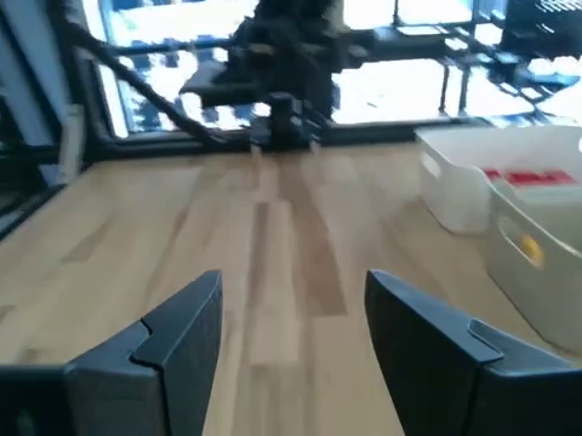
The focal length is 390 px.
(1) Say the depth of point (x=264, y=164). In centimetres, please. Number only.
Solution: 66.8
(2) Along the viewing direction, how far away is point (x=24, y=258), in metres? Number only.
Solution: 0.421
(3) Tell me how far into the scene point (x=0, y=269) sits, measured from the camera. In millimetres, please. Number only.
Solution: 402
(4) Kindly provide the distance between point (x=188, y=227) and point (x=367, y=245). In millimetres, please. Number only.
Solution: 215
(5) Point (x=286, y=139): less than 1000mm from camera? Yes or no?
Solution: yes
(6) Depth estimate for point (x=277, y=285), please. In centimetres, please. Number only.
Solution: 36.9
